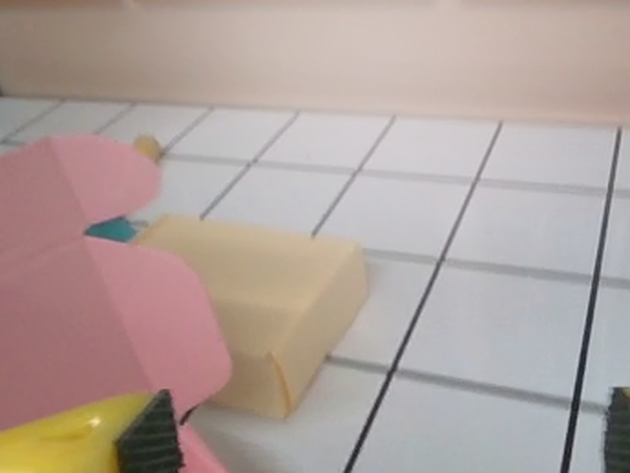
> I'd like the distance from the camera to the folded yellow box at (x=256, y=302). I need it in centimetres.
40.4
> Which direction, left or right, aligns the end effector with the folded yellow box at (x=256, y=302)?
left
